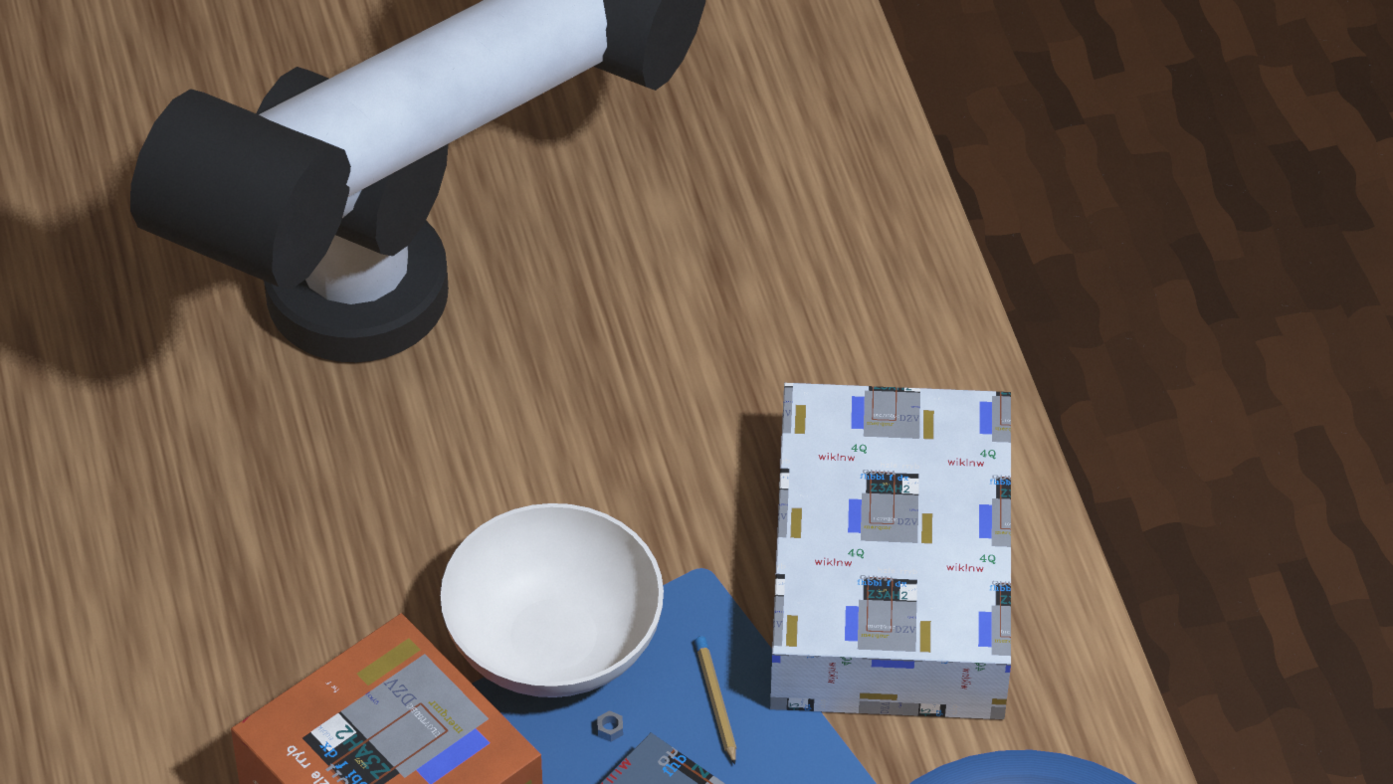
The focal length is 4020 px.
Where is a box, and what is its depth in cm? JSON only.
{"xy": [894, 552], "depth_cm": 258.0}
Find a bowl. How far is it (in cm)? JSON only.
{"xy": [552, 599], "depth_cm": 263.1}
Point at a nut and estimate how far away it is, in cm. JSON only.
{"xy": [610, 719], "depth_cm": 257.4}
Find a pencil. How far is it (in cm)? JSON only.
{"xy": [715, 696], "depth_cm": 258.1}
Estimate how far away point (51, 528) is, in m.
2.67
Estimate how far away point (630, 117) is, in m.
2.90
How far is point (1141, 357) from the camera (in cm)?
370.5
